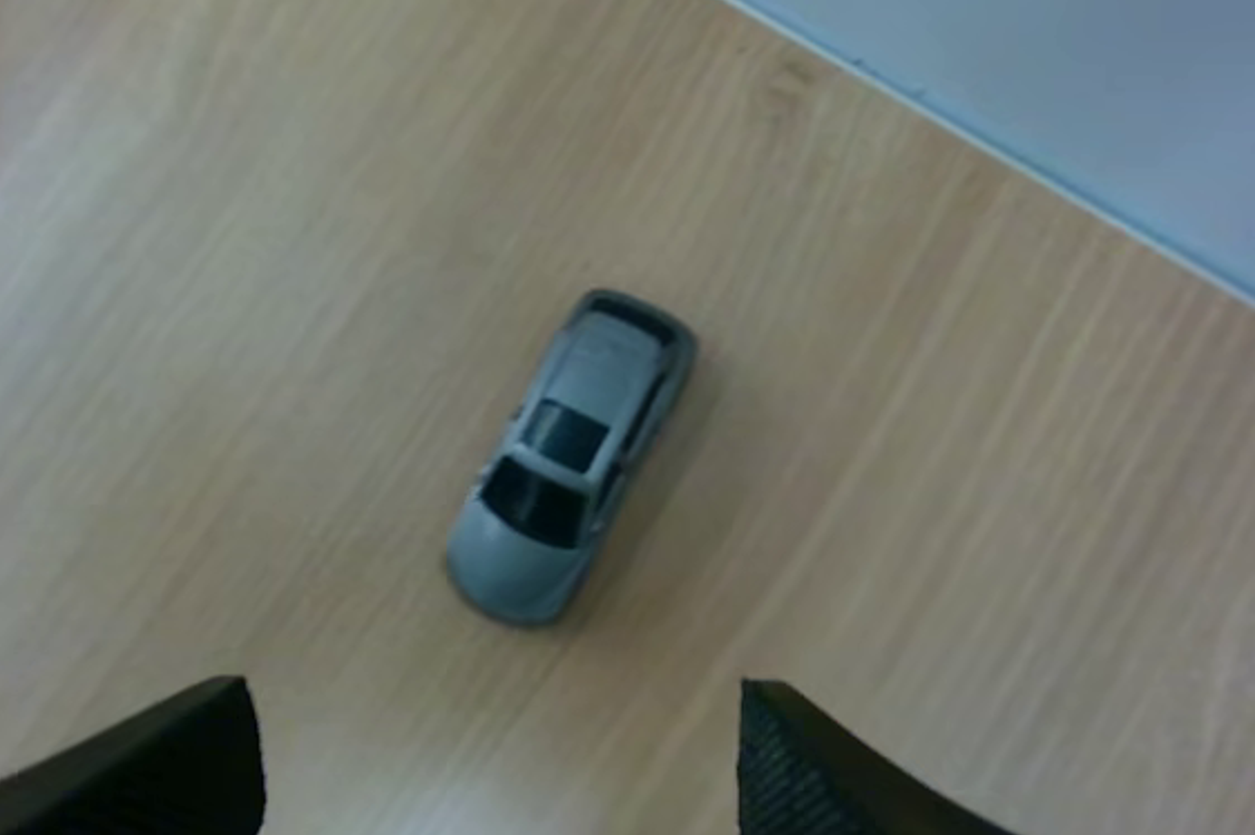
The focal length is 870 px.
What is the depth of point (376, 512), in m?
0.18
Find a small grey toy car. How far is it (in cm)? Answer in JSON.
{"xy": [541, 503], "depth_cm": 15.7}
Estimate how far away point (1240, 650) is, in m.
0.17
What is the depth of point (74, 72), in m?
0.19
